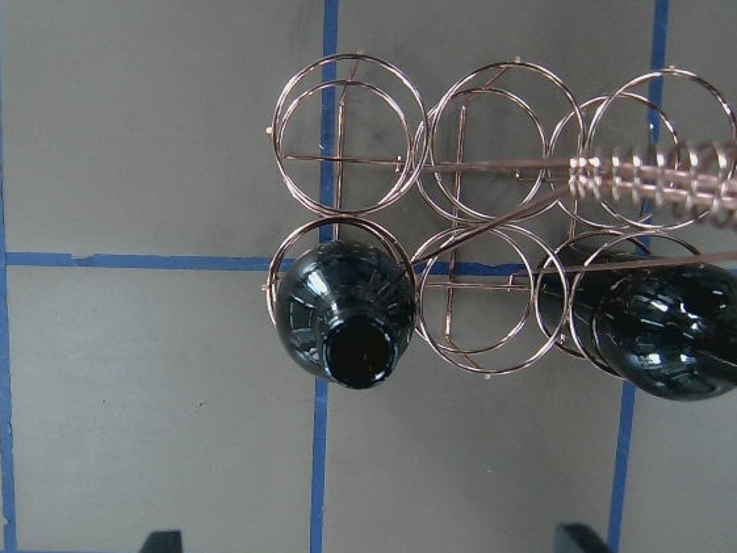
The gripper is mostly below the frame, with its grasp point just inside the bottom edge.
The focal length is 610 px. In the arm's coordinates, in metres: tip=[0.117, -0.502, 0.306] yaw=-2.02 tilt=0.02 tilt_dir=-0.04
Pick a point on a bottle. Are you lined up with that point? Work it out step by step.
Bottle: at (344, 314)
Going straight down, the gripper lands at: (339, 360)
Error right in the picture: about -0.003 m
Error up in the picture: about 0.055 m
Picture right, in the arm's axes = (cos(yaw), sin(yaw)) = (cos(-2.02), sin(-2.02)) = (-0.434, -0.901)
Picture up, in the arm's axes = (-sin(yaw), cos(yaw)) = (0.901, -0.434)
Move = error right * picture right + error up * picture up = -0.003 * (-0.434, -0.901) + 0.055 * (0.901, -0.434) = (0.051, -0.021) m
Goal = tip + move = (0.117, -0.502) + (0.051, -0.021) = (0.168, -0.523) m
Distance to move = sqrt(0.051^2 + (-0.021)^2) = 0.055 m
Lined up (within 0.02 m)? 0.055 >= 0.02, so no
